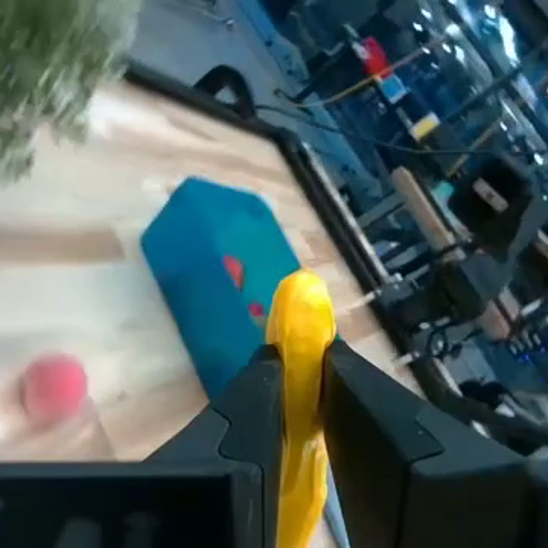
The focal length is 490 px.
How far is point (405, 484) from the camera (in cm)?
6.0
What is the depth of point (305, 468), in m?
0.10
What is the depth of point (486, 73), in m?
4.03
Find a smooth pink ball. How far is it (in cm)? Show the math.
Position in the image: (54, 382)
Edges: (54, 355), (54, 422)
Apparent size = 422 − 355 = 67 px
Actual size ≈ 3.5 cm
Depth = focal length × actual size / apparent size = 490 × 3.5 / 67 = 25.6 cm
